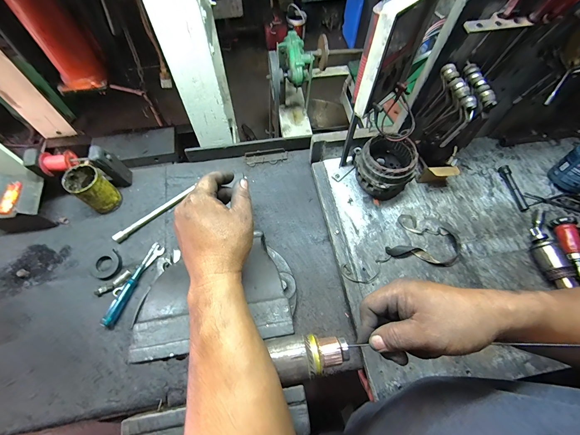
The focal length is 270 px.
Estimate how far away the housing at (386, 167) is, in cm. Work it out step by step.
Edges: (379, 134), (380, 200)
Real size: about 16.2 cm
Size in pixels = sqrt((380 - 379)^2 + (200 - 134)^2) = 66 px
Distance = focal length * real size / size in pixels = 270 * 16.2 / 66 = 66.3 cm
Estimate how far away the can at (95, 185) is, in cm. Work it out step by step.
Edges: (66, 170), (119, 206)
Real size: about 15.8 cm
Size in pixels = sqrt((119 - 66)^2 + (206 - 170)^2) = 64 px
Distance = focal length * real size / size in pixels = 270 * 15.8 / 64 = 66.7 cm
